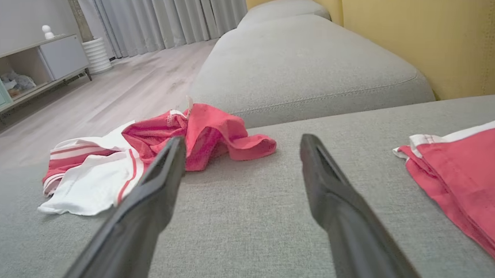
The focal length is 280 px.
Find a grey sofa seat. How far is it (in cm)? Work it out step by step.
Pixel: (291, 69)
Edges: (193, 83), (393, 54)
Size in the image = √((393 - 193)² + (83 - 54)²) = 202 px
Physical size ≈ 49.9 cm
Depth = focal length × physical size / size in the image = 280 × 49.9 / 202 = 69.2 cm
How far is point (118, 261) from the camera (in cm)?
6.4
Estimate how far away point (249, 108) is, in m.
0.590
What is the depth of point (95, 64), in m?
3.124
